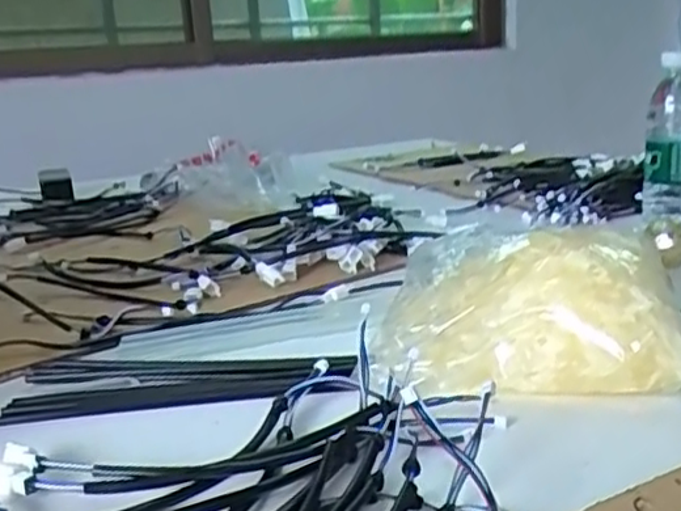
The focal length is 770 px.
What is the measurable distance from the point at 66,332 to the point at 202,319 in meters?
0.130

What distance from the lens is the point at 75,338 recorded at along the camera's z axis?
0.736m

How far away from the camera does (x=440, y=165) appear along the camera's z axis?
170.2 centimetres

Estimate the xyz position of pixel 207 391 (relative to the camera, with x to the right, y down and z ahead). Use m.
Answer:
(-0.106, 0.108, 0.618)

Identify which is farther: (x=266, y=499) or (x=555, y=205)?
(x=555, y=205)

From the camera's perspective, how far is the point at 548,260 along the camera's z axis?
614mm

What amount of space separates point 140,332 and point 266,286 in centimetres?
18.2

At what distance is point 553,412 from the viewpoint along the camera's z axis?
0.544 metres

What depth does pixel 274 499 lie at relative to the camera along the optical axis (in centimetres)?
45.5

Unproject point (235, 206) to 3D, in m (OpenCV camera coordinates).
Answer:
(-0.186, -0.087, 1.368)

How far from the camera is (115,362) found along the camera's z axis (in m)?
0.679

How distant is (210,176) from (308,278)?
21.64 inches

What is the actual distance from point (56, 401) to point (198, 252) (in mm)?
392

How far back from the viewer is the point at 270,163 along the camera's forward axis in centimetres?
133.9

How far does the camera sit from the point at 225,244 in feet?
3.191

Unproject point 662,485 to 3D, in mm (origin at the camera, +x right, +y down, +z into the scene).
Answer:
(188, 134, 441)

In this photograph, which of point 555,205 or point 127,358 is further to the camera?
point 555,205

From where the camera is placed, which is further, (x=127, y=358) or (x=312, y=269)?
(x=312, y=269)

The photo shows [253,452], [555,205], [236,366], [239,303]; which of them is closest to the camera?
[253,452]

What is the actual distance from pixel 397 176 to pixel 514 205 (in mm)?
508

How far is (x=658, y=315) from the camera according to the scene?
554mm

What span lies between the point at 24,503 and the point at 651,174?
86.4 cm

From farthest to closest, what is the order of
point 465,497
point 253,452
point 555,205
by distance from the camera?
point 555,205 → point 253,452 → point 465,497
